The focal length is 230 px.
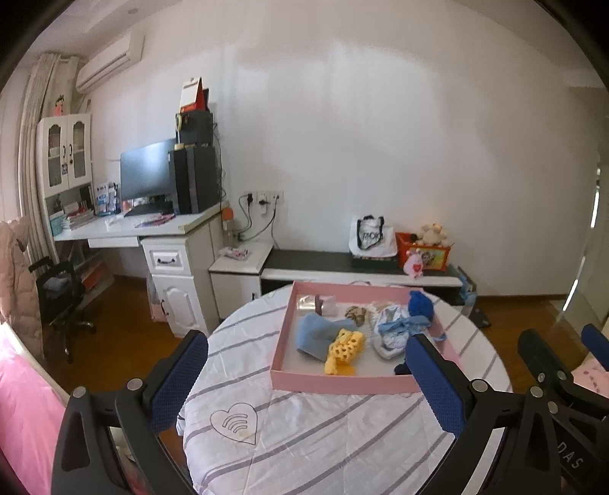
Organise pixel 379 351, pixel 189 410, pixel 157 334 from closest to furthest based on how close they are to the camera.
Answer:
pixel 189 410, pixel 379 351, pixel 157 334

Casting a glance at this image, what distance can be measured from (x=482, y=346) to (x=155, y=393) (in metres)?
0.600

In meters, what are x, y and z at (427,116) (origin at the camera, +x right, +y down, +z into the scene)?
(0.765, -1.026, 1.235)

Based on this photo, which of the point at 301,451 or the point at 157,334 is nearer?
the point at 301,451

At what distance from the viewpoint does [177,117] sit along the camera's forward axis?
1138 mm

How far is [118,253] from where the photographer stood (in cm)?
209.3

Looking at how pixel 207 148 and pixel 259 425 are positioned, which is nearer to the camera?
pixel 259 425

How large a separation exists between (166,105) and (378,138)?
1.701 m

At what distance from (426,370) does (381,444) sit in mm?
289

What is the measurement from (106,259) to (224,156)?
6.917ft

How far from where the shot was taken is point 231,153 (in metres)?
1.520

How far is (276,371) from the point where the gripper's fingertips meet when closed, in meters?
0.259

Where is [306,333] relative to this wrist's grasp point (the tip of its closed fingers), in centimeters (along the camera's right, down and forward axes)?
(-1.1, 7.7, 29.3)

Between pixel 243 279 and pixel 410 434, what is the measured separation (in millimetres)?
1317

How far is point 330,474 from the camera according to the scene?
0.238 m

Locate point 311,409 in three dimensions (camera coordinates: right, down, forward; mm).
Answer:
(-1, 219, 338)

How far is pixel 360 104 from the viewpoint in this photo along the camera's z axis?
1.272 meters

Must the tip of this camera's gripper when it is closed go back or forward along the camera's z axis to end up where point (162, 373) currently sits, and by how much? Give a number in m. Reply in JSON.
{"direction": "back", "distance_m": 0.061}

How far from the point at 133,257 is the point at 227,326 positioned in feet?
7.631

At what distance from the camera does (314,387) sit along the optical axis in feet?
1.167

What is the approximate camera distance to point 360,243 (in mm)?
1561

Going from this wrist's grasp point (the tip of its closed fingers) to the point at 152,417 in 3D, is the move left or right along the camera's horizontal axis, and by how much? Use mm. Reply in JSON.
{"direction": "left", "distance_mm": 52}

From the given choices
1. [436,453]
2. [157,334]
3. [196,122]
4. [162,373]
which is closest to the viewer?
[162,373]

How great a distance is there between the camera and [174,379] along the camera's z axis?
72 mm

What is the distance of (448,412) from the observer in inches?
2.60

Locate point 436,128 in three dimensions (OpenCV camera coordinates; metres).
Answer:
(0.834, -0.954, 1.263)

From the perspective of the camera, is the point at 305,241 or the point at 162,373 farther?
the point at 305,241
